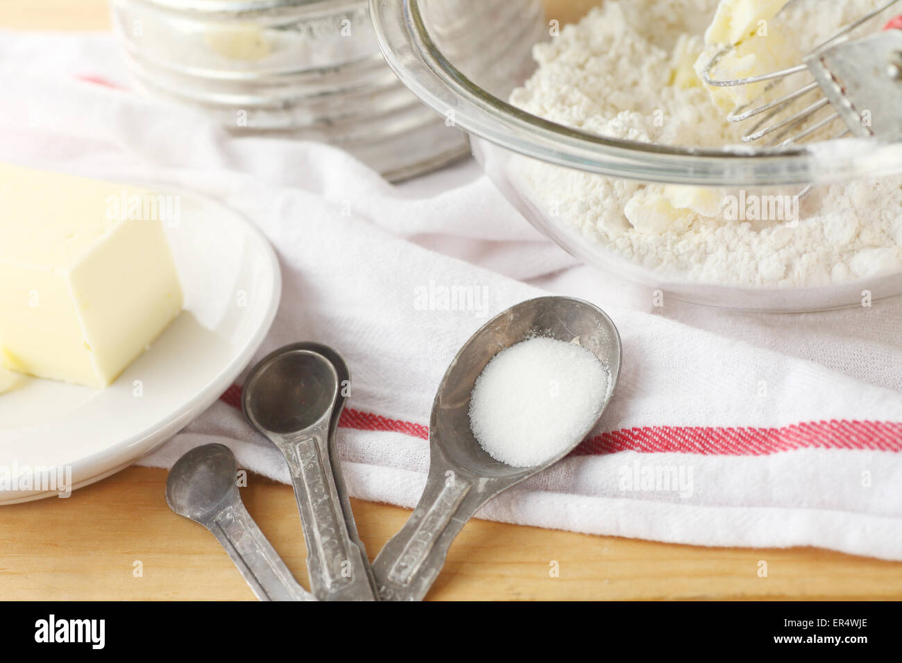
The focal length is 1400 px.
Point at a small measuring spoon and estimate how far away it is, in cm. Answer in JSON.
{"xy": [462, 449], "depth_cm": 33.8}
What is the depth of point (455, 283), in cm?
38.3
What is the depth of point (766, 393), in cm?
33.8
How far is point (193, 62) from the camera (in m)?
0.431
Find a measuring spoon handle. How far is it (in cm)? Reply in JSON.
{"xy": [325, 521], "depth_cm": 32.7}
